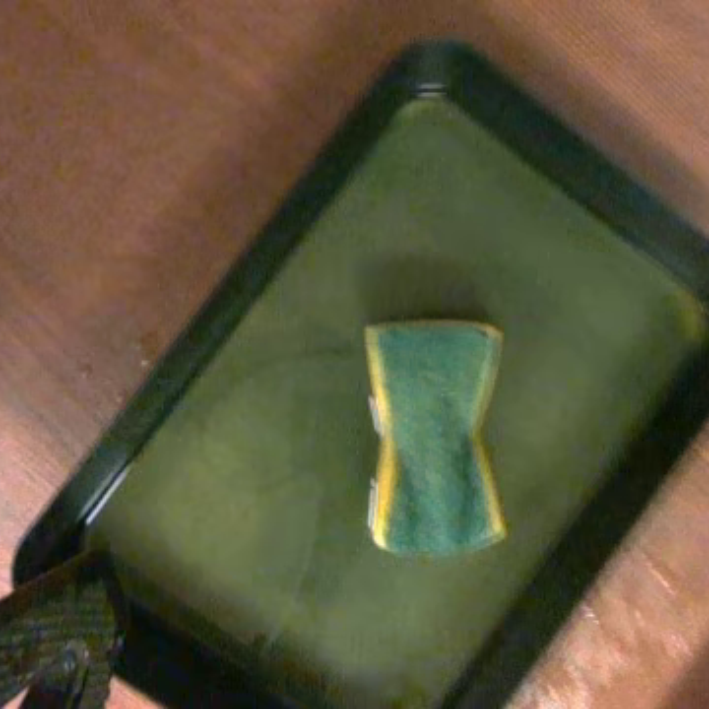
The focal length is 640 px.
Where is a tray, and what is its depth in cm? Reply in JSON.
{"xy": [461, 215], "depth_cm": 28.4}
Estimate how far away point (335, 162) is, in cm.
27.1
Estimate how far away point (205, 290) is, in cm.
27.6
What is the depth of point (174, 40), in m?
0.27
